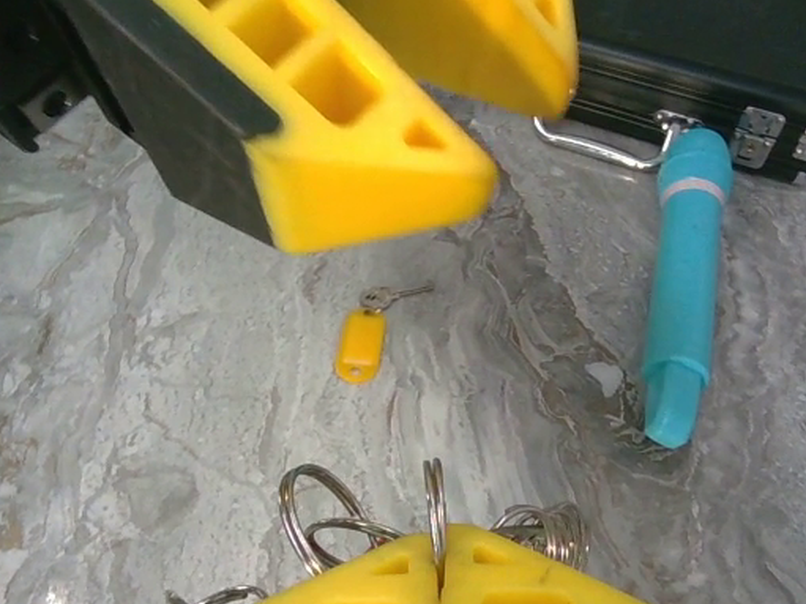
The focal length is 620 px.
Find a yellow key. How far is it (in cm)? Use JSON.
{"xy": [358, 360], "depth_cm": 31.1}
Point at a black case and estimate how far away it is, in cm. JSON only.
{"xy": [751, 59], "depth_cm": 42.7}
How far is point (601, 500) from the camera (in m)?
0.27
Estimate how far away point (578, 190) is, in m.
0.42
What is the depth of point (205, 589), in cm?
23.9
